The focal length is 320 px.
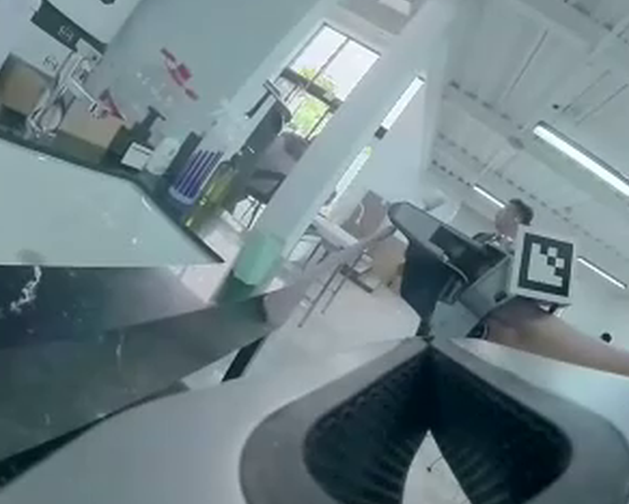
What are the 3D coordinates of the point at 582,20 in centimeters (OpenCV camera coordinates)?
(156.4, -138.4, 117.5)

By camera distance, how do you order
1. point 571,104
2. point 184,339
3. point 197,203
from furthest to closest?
point 571,104
point 197,203
point 184,339

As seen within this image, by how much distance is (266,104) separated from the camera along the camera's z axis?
68.22 inches

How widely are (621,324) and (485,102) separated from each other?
358.8 cm

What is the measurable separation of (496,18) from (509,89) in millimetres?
937

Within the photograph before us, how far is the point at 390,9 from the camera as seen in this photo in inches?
219.35

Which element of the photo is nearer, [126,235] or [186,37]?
[126,235]

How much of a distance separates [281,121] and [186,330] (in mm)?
1741

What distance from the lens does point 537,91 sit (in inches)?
87.94

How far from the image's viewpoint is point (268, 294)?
647mm

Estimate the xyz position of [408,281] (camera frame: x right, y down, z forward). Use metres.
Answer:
(0.096, 0.033, 0.336)

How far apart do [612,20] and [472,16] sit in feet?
3.912

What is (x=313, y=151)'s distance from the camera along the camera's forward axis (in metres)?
1.971

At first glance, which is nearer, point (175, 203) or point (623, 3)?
point (175, 203)

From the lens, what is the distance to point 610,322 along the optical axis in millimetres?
3256

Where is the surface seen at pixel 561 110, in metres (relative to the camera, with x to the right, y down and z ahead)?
(2.236, -1.254, 2.207)

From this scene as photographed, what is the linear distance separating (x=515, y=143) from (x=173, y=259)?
3.589 metres

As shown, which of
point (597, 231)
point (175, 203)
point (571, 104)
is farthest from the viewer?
point (597, 231)

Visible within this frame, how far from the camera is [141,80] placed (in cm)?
105.3

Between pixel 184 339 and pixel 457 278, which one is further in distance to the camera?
pixel 184 339

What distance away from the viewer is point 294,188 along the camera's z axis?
79.27 inches

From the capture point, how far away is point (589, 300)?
3.400 m

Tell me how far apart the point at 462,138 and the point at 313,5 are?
3569 millimetres
